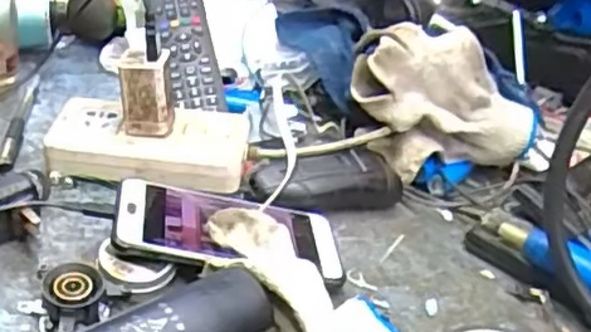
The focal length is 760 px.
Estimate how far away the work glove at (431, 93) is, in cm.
60.9
